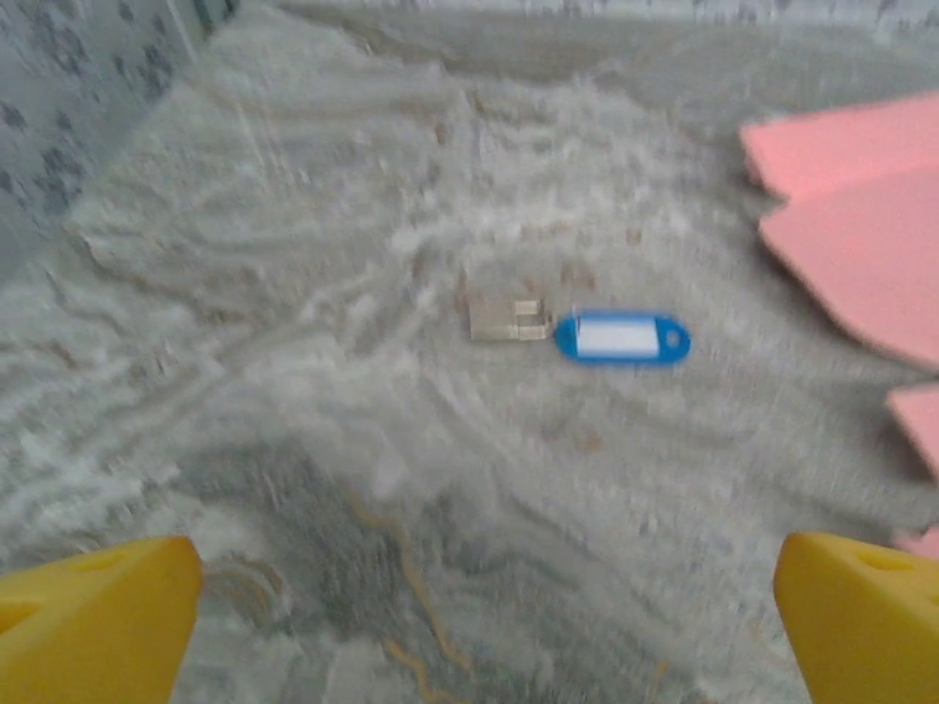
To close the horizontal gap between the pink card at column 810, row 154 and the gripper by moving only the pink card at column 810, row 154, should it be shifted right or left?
left

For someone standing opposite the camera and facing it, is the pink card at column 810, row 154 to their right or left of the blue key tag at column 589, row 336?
left

